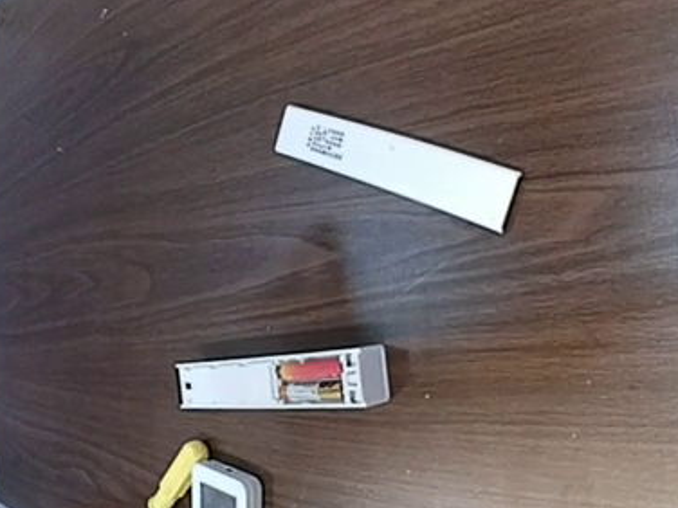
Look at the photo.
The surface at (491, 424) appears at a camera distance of 271 millimeters.
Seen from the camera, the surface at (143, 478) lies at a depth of 451 millimeters.
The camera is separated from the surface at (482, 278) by 278 millimeters.
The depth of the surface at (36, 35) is 628 millimeters.
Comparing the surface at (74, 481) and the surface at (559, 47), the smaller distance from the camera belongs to the surface at (559, 47).
